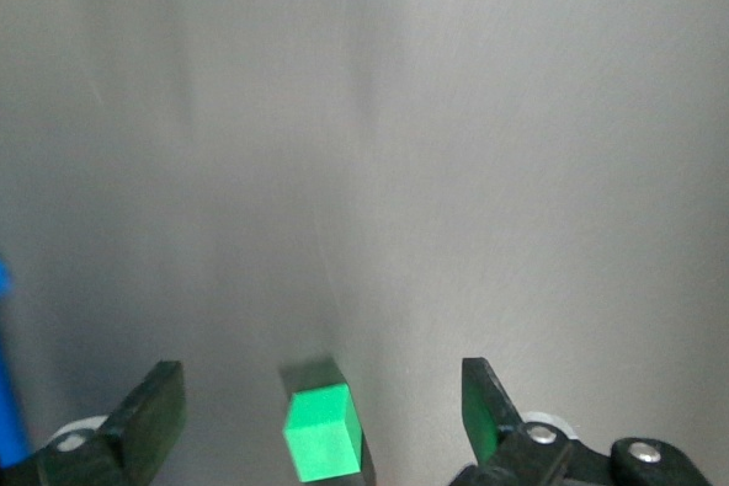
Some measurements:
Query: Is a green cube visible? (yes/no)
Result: Yes
